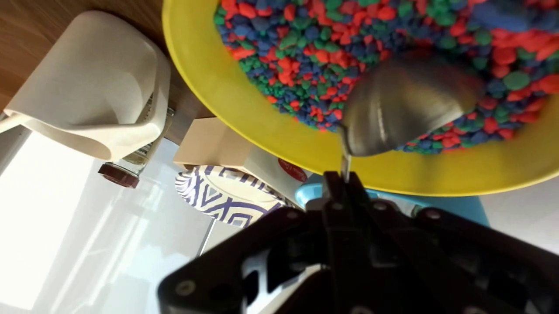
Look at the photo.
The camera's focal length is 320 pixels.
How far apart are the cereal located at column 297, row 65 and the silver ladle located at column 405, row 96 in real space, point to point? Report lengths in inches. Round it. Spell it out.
Three inches.
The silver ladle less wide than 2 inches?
Yep.
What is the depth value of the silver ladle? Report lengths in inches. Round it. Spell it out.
Five inches.
